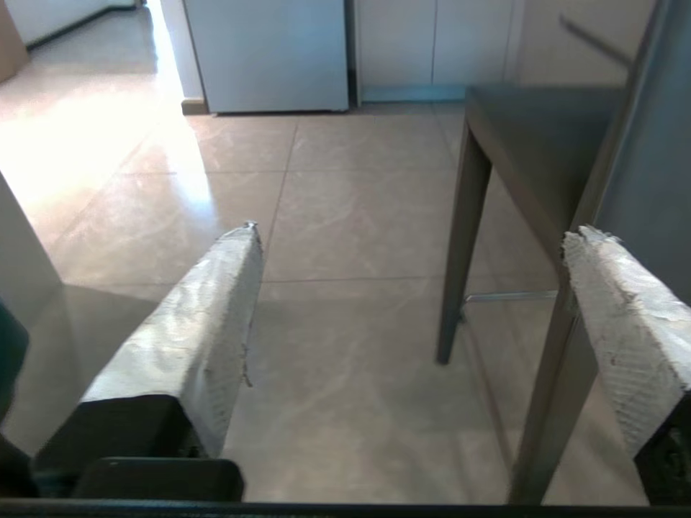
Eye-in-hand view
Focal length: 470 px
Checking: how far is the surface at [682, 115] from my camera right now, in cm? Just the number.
24.9
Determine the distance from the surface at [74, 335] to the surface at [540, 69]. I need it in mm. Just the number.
1789
